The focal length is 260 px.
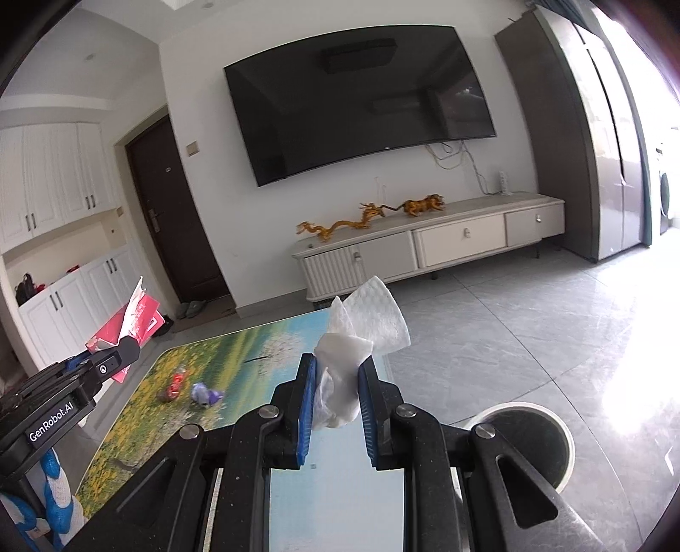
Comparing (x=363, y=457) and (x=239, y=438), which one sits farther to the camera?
(x=363, y=457)

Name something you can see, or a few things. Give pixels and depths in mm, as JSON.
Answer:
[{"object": "red wrapper", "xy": [177, 380], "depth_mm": 423}, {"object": "dark door", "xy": [170, 212], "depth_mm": 2084}, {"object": "white TV cabinet", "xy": [425, 246], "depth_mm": 1348}, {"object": "landscape-printed table", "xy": [238, 361], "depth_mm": 482}, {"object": "round white-rimmed bin", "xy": [527, 442], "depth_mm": 385}, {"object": "large TV", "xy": [361, 102], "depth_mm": 1196}]

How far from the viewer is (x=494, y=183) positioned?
1.446 metres

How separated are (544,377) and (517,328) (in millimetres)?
312

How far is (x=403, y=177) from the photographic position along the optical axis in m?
1.440

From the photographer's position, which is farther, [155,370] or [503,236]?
[503,236]

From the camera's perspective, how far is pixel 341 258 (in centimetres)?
135.2

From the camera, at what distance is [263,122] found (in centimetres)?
122.4

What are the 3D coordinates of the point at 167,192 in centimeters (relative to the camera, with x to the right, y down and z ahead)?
(-162.1, -99.7, 200.0)

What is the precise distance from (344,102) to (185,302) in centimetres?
241.7

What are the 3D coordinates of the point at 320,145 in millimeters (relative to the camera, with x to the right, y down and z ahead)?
(-86, -854, 1309)

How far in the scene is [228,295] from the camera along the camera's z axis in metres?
2.379

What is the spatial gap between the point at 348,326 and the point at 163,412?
1.543 ft

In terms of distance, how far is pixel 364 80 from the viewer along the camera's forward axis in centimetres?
112.9

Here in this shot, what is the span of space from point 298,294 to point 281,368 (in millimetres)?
1340

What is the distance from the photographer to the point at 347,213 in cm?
151.9

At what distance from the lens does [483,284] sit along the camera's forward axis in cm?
132.2

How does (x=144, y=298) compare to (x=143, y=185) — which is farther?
(x=143, y=185)
